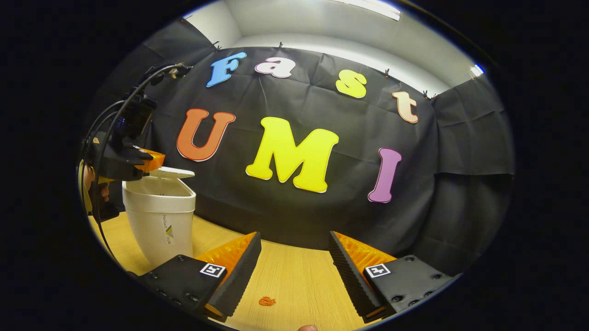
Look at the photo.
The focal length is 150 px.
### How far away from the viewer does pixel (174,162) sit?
Approx. 599 millimeters

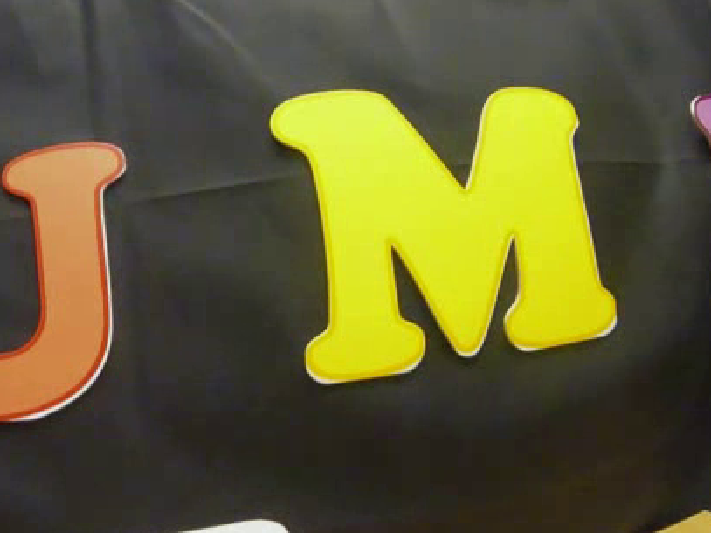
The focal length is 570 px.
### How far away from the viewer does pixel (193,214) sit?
Approx. 481 millimeters

